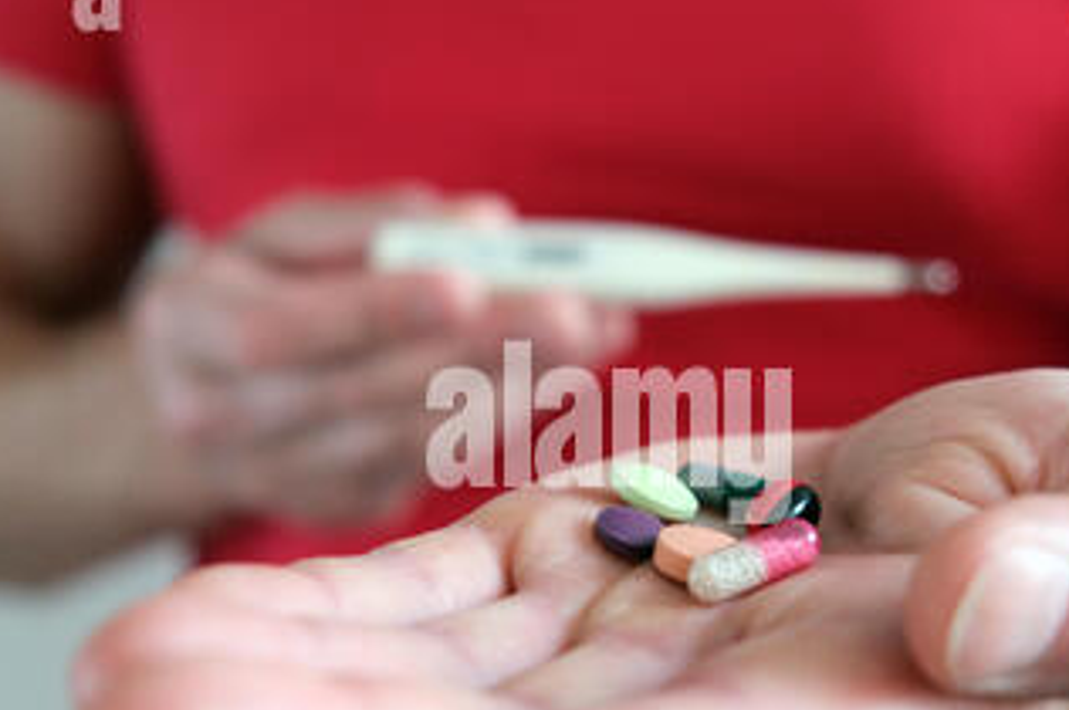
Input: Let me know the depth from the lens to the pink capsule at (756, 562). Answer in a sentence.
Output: I'd say 0.352 m.
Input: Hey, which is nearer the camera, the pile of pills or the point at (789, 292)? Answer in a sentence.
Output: That would be the pile of pills.
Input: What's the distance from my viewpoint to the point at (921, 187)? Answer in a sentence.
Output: Its depth is about 0.499 m.
